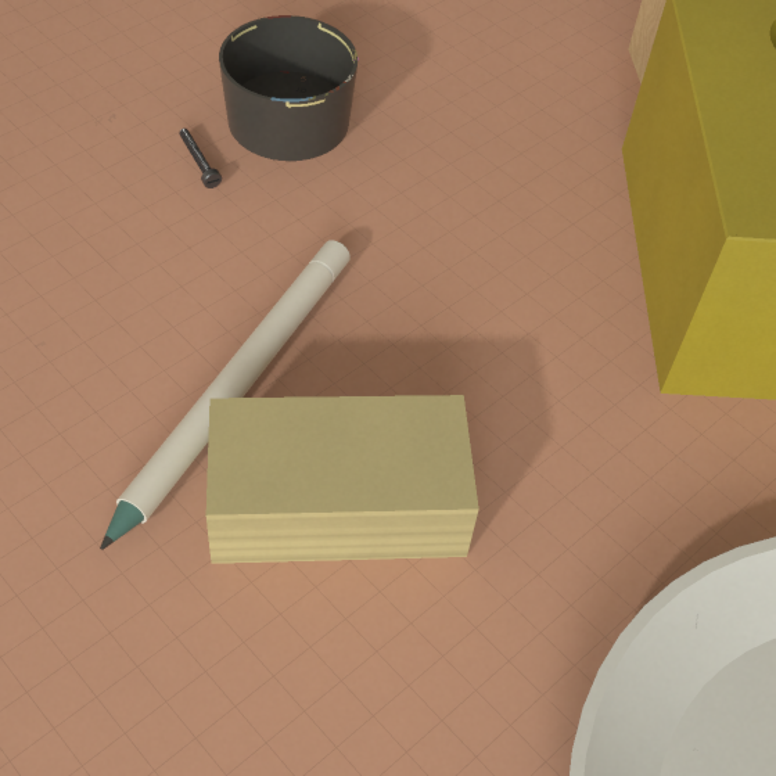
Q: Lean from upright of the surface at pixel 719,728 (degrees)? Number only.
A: 90
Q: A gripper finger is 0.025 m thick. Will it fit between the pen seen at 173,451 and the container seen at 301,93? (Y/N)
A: Y
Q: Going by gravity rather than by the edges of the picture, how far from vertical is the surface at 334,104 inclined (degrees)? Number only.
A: 4
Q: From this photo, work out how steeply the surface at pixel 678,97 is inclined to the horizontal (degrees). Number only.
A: 90
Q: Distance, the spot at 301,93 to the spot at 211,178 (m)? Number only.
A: 0.046
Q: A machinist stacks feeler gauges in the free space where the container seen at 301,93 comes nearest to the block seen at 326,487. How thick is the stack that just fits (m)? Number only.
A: 0.101
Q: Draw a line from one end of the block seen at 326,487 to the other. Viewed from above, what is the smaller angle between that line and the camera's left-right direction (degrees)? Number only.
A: 4
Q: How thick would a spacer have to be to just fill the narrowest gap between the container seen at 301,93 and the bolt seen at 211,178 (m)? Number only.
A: 0.012
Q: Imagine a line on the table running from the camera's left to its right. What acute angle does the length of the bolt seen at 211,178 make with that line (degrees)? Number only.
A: 63
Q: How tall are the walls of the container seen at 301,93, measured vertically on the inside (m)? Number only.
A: 0.019
